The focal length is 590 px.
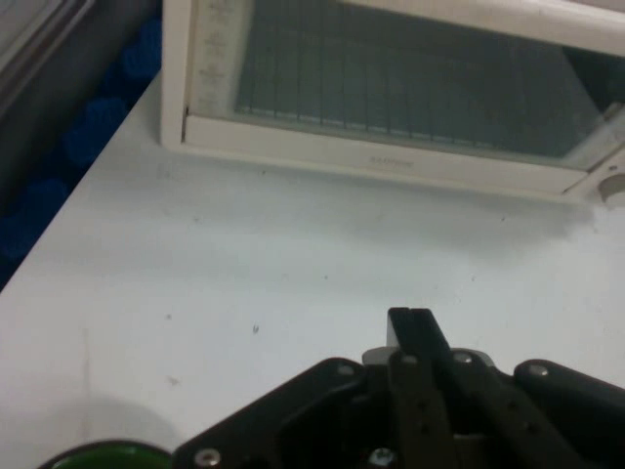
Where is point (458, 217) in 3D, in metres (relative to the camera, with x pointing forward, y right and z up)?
(0.637, 0.157, 0.018)

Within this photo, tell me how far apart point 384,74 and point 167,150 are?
0.827 ft

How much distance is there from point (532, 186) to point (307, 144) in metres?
0.24

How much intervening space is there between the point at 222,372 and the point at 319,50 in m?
0.36

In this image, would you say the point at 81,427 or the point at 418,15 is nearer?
the point at 418,15

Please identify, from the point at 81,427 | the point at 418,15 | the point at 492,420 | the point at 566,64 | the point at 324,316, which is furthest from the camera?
the point at 566,64

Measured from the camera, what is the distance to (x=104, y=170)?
0.57 meters

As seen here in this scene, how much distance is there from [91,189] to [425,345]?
476 mm

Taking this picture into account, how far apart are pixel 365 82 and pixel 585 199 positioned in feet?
0.91

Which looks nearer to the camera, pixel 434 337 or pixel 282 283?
pixel 434 337

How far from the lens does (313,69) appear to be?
25.02 inches

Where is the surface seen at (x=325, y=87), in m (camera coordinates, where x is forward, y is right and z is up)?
(0.628, 0.013, 0.156)

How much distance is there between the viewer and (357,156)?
1.858 ft

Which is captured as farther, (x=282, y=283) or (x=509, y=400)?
(x=282, y=283)

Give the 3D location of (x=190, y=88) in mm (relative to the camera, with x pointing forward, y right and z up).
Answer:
(481, -99, 118)

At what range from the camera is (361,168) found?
1.907ft

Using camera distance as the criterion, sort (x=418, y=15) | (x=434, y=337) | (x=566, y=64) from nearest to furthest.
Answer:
(x=434, y=337), (x=418, y=15), (x=566, y=64)

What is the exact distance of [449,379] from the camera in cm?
13.1

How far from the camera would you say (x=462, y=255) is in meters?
0.62

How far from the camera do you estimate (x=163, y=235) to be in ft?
1.80

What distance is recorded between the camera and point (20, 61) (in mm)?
652

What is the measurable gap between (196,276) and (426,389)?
0.44 meters

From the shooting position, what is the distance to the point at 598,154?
1.905ft
